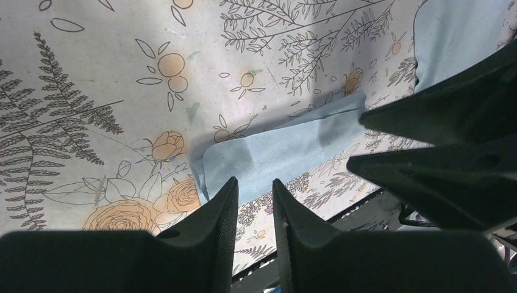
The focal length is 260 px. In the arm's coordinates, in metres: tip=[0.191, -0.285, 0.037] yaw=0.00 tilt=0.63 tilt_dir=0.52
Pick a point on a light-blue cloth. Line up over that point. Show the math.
Light-blue cloth: at (282, 152)
Spot straight below the gripper: (234, 159)
Gap right in the picture ≈ 0.037 m
Gap up in the picture ≈ -0.006 m (measured in the arm's xy plane; from this camera angle, the point appears above the landing spot)
Picture right, in the arm's axes = (cos(yaw), sin(yaw)) = (cos(0.00), sin(0.00)) = (1.000, 0.000)
Picture up, in the arm's axes = (-sin(yaw), cos(yaw)) = (0.000, 1.000)
Move = gap right × picture right + gap up × picture up = 0.037 × (1.000, 0.000) + (-0.006) × (0.000, 1.000) = (0.037, -0.006) m
New position = tip + move = (0.191, -0.285) + (0.037, -0.006) = (0.228, -0.291) m
Length of the move = √(0.037² + (-0.006)²) = 0.037 m
Already lined up (within 0.02 m)? 0.037 ≥ 0.02, so no
